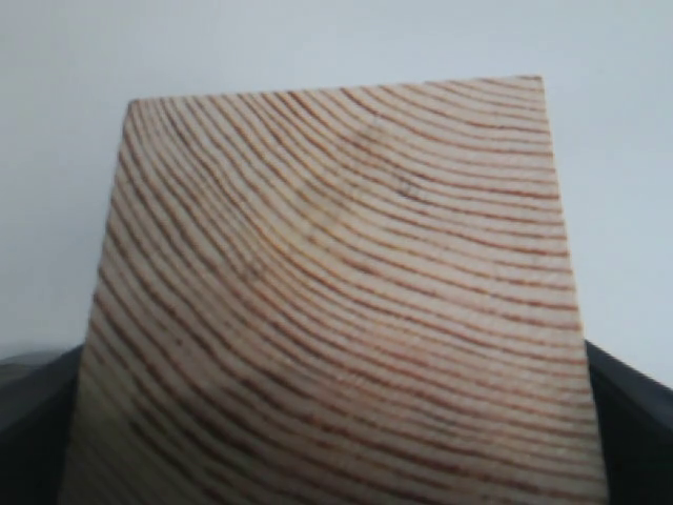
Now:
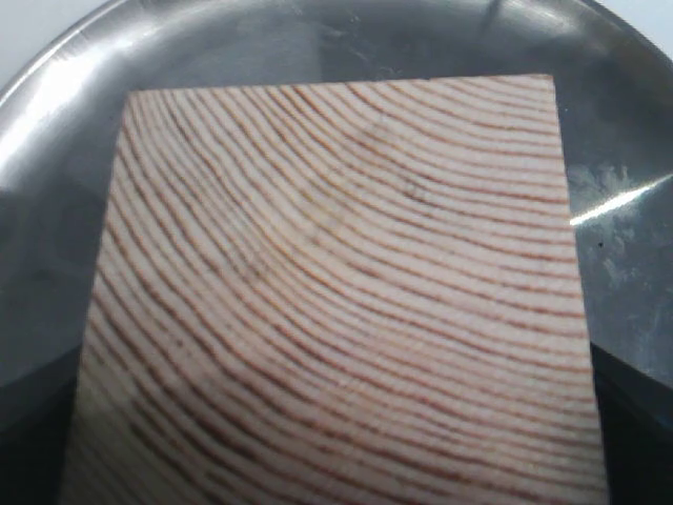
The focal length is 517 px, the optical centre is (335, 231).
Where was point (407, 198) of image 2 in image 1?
moved
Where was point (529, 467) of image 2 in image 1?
on the gripper
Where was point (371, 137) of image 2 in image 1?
moved
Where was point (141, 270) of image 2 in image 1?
moved
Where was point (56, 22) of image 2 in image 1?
out of view
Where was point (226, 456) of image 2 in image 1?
on the gripper
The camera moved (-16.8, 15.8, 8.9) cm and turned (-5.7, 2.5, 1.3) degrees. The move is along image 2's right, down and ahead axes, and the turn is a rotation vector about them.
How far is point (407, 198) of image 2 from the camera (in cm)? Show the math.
In image 1: it moved, so can't triangulate
Depth by eye ≈ 8.2 cm
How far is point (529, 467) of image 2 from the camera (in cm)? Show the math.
In image 1: it moves with the camera, so can't triangulate
Depth by eye ≈ 5.8 cm
